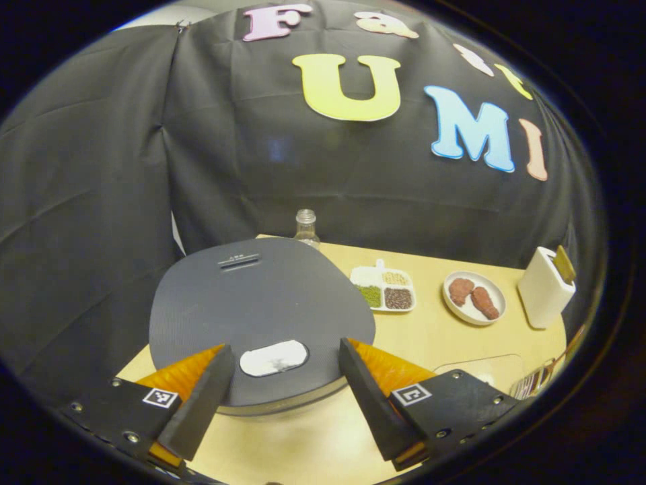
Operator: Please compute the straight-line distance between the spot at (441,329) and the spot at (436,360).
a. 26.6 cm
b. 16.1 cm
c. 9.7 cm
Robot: c. 9.7 cm
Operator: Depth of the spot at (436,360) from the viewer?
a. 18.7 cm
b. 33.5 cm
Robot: b. 33.5 cm
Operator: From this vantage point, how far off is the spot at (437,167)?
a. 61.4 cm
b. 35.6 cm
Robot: a. 61.4 cm
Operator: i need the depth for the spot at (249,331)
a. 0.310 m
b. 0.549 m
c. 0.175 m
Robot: c. 0.175 m
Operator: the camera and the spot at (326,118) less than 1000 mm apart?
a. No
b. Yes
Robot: b. Yes
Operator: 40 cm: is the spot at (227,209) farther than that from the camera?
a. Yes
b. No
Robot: a. Yes
